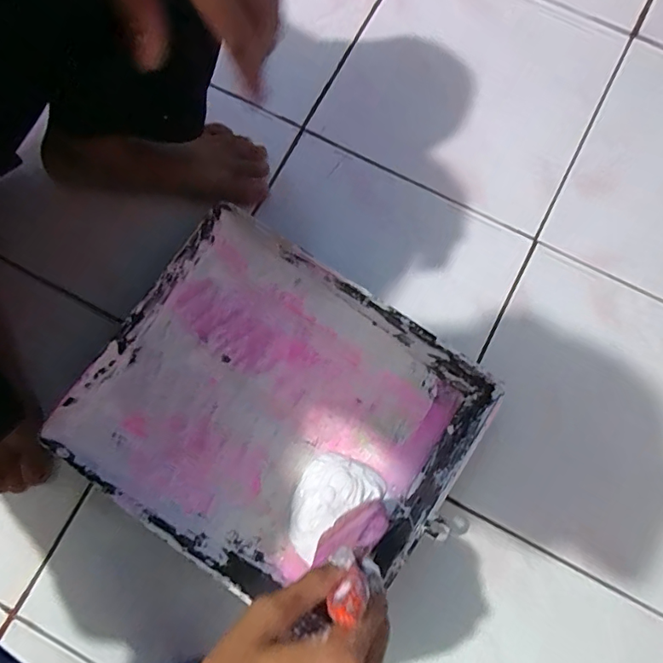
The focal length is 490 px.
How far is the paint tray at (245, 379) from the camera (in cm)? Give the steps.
Opposite edges: (137, 303), (437, 535)
Physical span ≈ 38.7 cm
Span in the image = sqrt((437 - 137)^2 + (535 - 303)^2) = 379 px
Depth = focal length * physical span / span in the image = 490 * 38.7 / 379 = 50.0 cm
